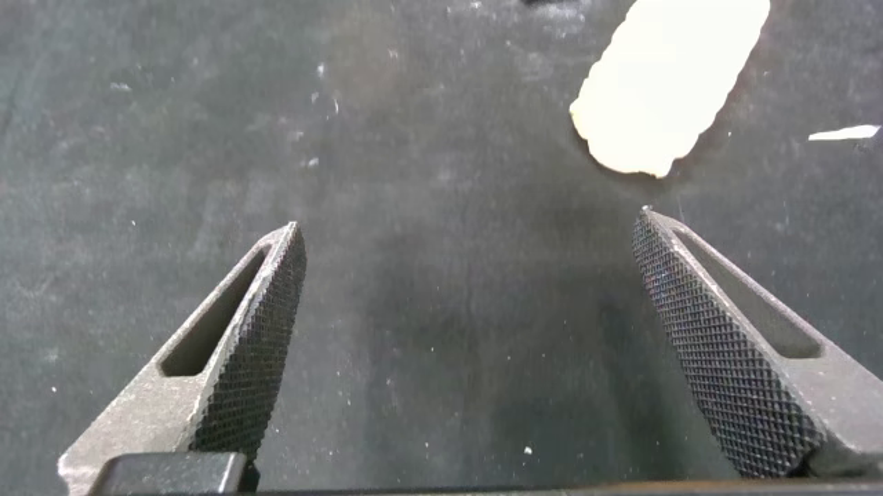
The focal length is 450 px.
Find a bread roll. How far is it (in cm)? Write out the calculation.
Location: (668, 76)
Edges: (612, 37), (723, 105)
Span in pixels = sqrt((723 - 612)^2 + (105 - 37)^2) = 130 px
Actual span ≈ 5.9 cm
Distance = focal length * actual span / span in pixels = 450 * 5.9 / 130 = 20.4 cm
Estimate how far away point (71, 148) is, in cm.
21.8
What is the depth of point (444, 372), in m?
0.181
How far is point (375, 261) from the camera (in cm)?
19.8
